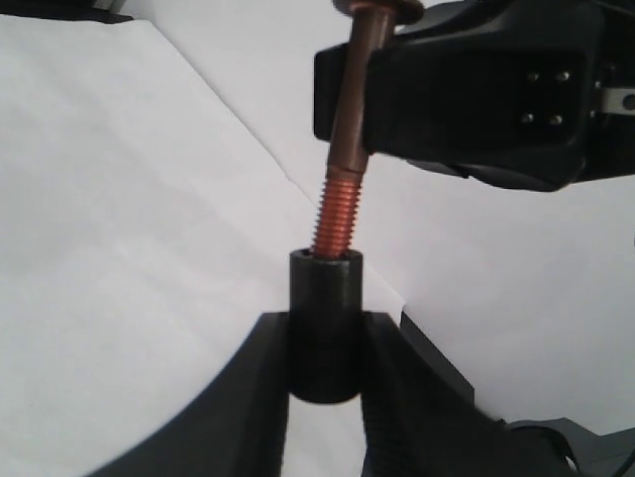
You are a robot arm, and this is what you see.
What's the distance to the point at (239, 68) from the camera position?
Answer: ~69.9 centimeters
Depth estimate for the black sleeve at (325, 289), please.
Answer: ~10.8 centimeters
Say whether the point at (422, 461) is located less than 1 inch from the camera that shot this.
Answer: nope
